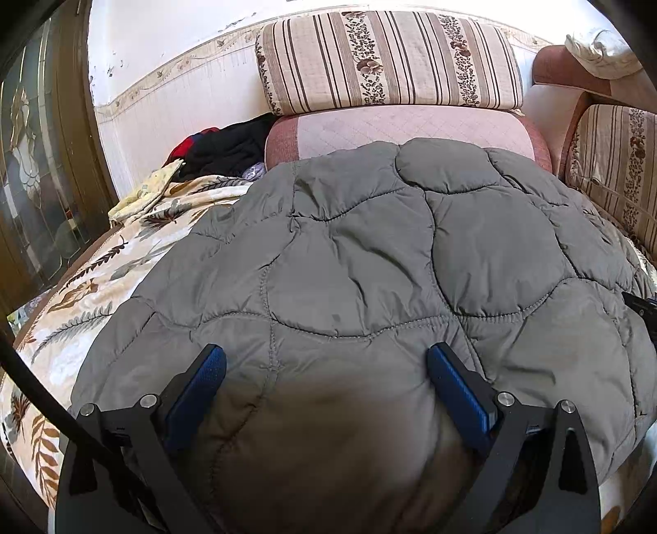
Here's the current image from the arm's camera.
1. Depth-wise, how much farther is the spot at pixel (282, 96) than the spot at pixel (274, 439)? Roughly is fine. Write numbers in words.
four hundred thirty-five millimetres
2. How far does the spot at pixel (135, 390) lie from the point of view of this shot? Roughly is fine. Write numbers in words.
ninety millimetres
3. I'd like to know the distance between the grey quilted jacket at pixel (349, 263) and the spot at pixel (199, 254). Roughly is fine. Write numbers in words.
one hundred thirty-three millimetres
